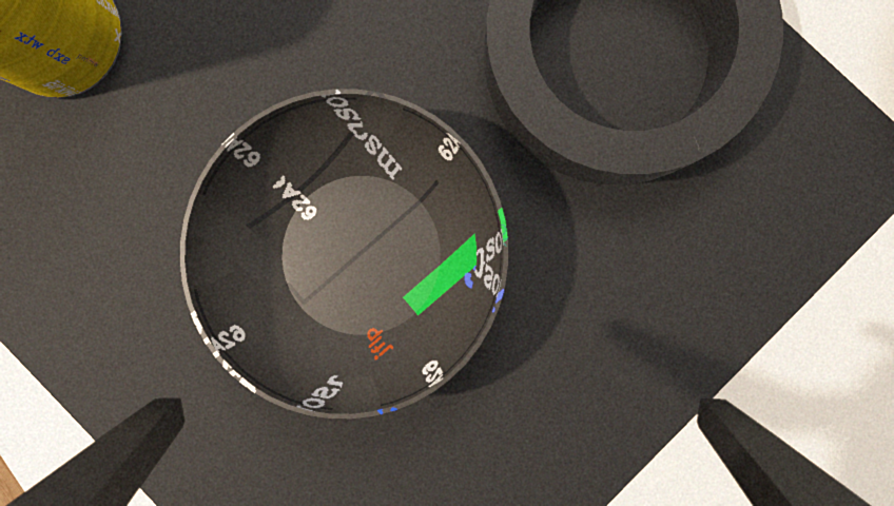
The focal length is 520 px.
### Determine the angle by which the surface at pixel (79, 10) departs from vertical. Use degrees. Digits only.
0

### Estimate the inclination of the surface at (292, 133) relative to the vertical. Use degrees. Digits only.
32

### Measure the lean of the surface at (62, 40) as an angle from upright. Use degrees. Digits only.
0

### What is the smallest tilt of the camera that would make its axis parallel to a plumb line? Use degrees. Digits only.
2

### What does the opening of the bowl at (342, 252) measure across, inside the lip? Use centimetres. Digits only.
10.9

